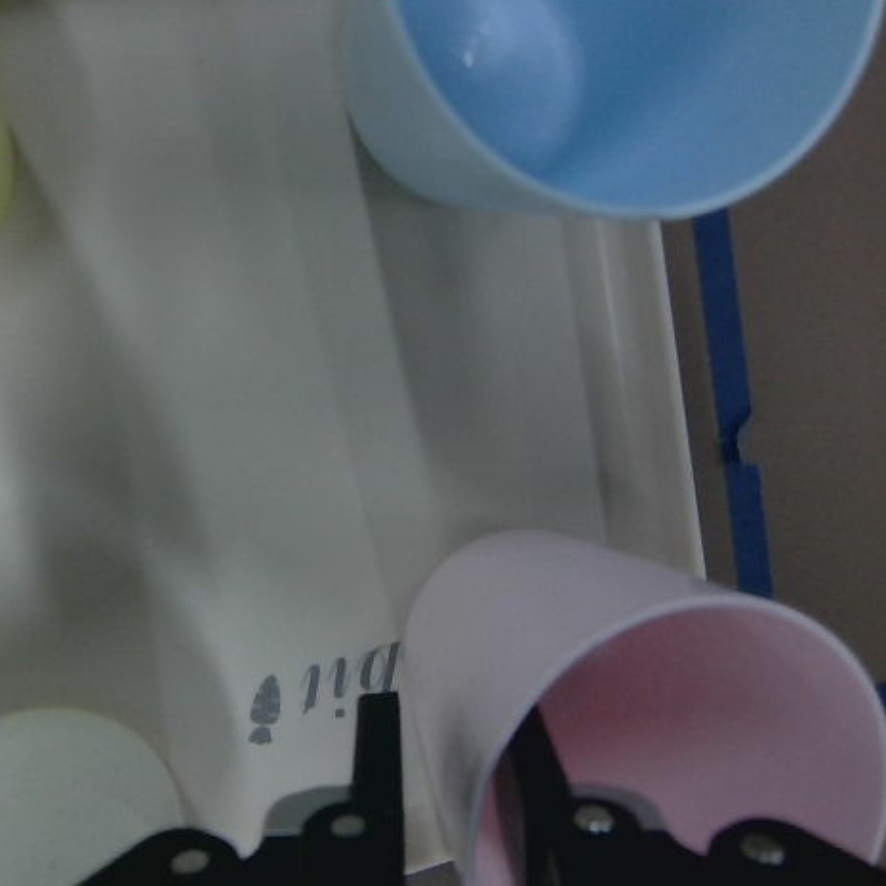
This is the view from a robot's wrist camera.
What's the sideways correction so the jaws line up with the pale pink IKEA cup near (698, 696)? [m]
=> 0.054 meters to the right, approximately.
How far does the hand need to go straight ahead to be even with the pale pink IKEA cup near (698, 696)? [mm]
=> Estimated 23 millimeters.
